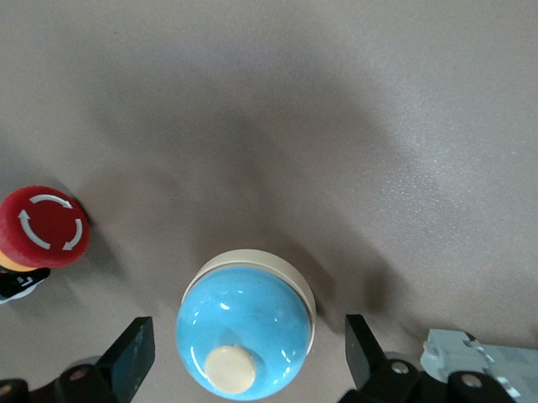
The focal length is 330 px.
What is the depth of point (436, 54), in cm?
12.1
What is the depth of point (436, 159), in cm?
12.9
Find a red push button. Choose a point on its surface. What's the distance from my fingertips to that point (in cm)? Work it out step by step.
Where the fingertips would meet: at (249, 321), depth ≈ 16.4 cm
Red push button: at (43, 227), depth ≈ 13.7 cm
Forward = object depth - fingertip depth = 13.7 - 16.4 = -2.7 cm
Right of the fingertips ≈ -8.6 cm
Down from the fingertips ≈ -4.9 cm
Straight-line distance = √(forward² + right² + down²) = √((-2.7)² + (-8.6)² + (-4.9)²) = 10.3 cm
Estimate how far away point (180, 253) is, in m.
0.156
